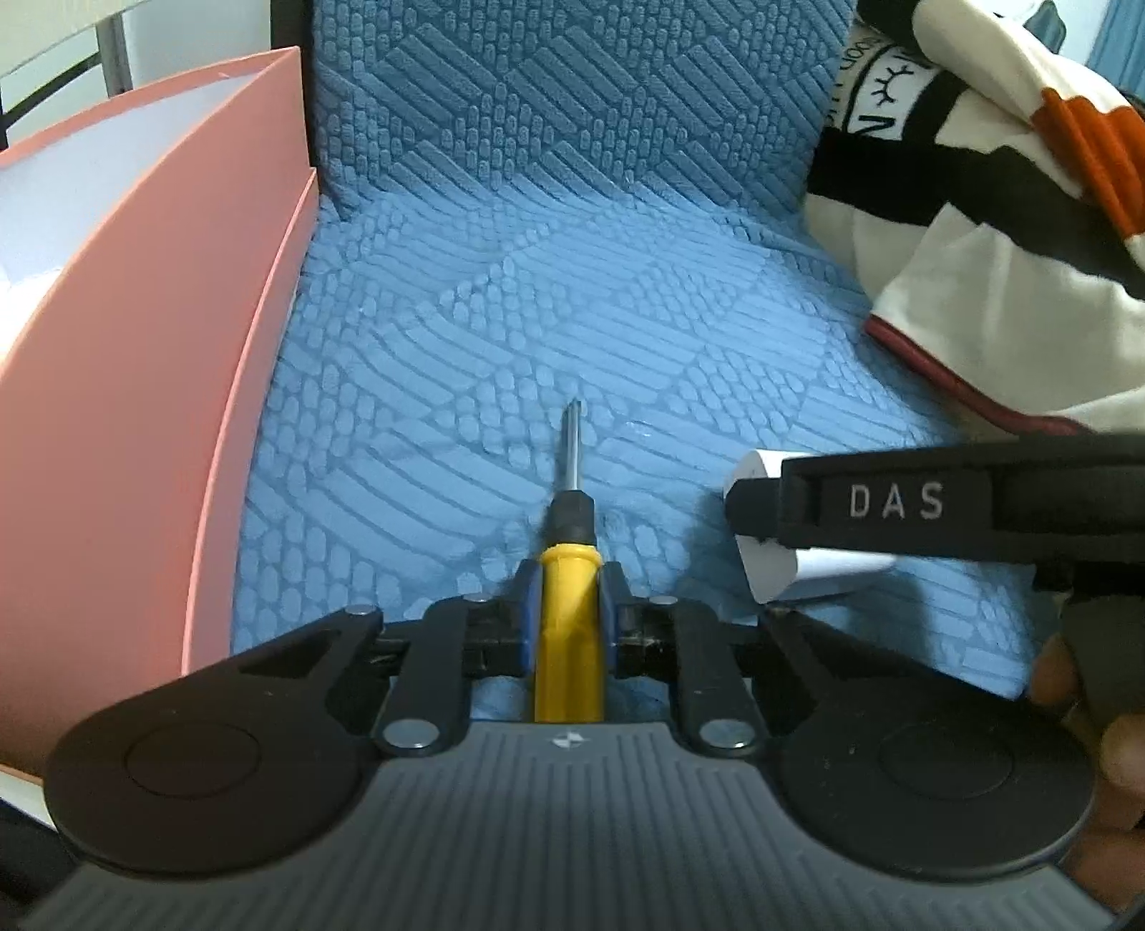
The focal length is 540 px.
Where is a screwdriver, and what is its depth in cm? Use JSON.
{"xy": [570, 651], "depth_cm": 12.7}
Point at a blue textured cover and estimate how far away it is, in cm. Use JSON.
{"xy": [562, 208], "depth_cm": 33.7}
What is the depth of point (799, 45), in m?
0.268
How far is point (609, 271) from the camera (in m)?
0.294
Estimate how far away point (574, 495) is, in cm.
17.8
